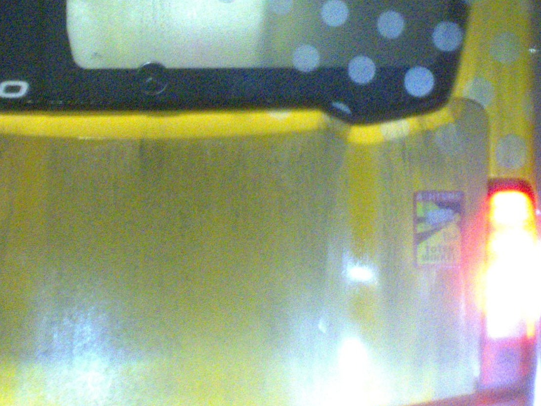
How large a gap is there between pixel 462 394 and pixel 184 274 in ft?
3.17

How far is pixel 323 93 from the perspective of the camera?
17.7ft

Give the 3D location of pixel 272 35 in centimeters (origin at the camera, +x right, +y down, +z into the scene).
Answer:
(1, -53, 540)

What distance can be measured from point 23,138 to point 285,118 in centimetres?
83

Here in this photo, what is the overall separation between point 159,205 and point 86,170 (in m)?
0.26

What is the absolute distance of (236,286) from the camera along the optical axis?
5392 millimetres

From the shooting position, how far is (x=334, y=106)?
5.41 meters

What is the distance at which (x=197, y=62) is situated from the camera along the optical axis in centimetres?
539

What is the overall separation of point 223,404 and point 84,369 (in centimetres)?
45

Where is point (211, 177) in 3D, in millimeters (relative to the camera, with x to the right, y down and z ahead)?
(-186, -79, 5361)

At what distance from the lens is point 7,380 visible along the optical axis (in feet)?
17.6

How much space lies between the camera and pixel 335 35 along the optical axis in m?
5.41

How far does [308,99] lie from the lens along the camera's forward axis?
213 inches

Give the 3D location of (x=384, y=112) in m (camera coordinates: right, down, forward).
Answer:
(0.36, -0.29, 5.41)

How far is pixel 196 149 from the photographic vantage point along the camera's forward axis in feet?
17.6

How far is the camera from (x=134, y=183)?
5.37 m

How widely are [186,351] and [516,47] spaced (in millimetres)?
1424

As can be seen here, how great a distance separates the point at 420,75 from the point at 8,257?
56.3 inches
